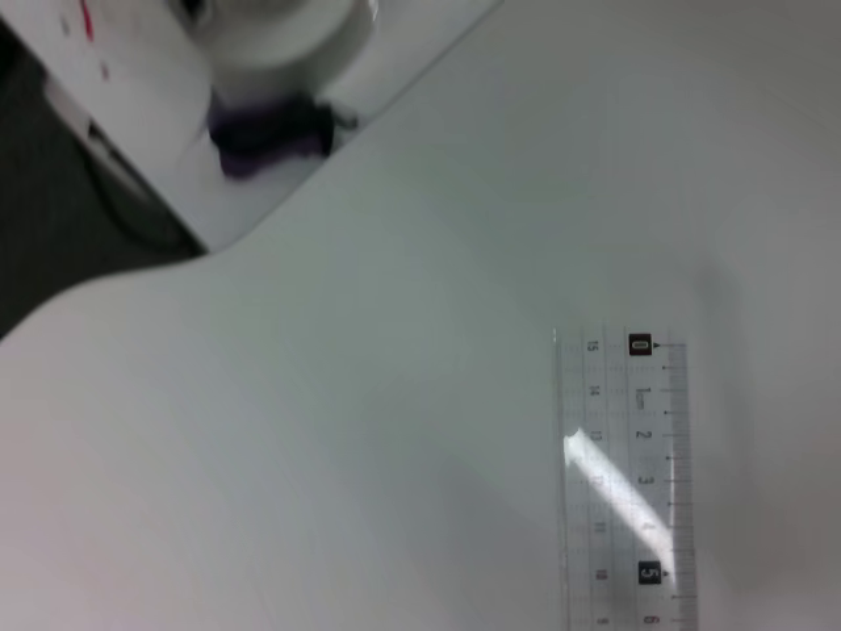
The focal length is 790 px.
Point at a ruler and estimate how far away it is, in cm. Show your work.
Location: (623, 380)
Edges: (561, 481), (690, 477)
Span in the image = √((690 − 561)² + (481 − 477)²) = 129 px
Actual span ≈ 3.8 cm
Distance = focal length × actual span ÷ span in the image = 790 × 3.8 ÷ 129 = 23.3 cm
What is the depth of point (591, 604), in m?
0.23
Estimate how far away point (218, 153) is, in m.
0.80
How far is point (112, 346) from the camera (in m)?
0.24
